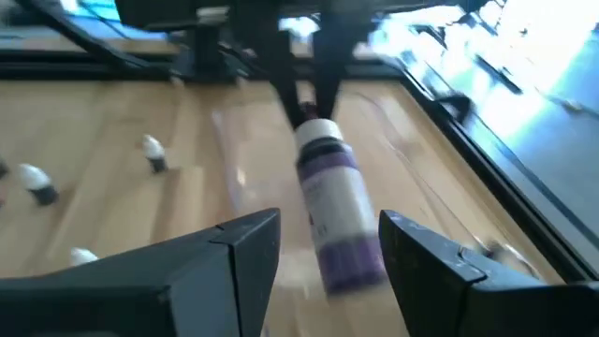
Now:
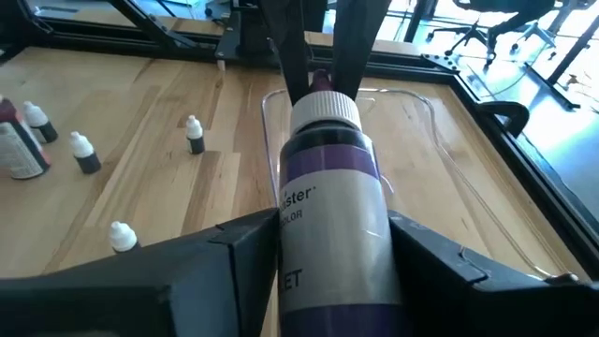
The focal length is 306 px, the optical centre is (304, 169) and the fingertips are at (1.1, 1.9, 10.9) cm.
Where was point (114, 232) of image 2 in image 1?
[74, 259]
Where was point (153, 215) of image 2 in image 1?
[116, 238]
